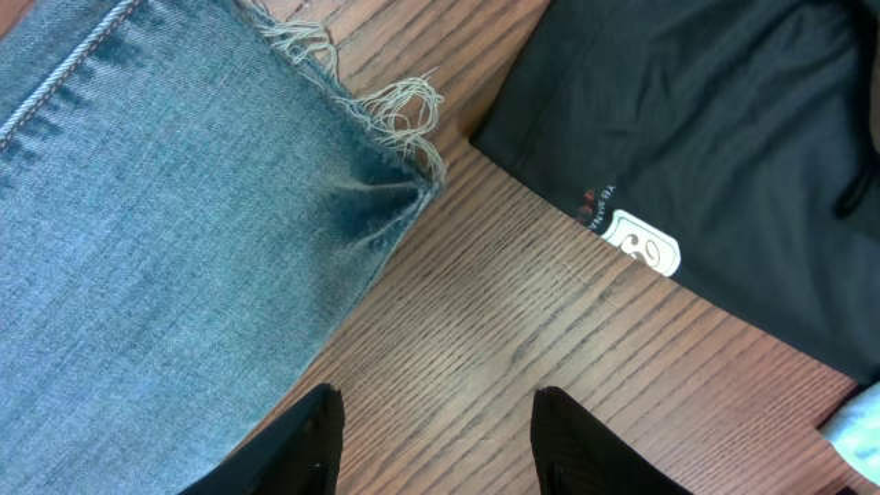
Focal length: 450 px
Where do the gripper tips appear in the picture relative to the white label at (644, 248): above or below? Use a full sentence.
In the picture, the gripper tips are below the white label at (644, 248).
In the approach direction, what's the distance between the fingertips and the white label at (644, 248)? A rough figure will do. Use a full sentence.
In the gripper's forward direction, the gap from the tips to the white label at (644, 248) measures 0.09 meters.
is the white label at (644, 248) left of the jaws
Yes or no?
no
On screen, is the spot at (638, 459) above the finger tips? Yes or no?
No.
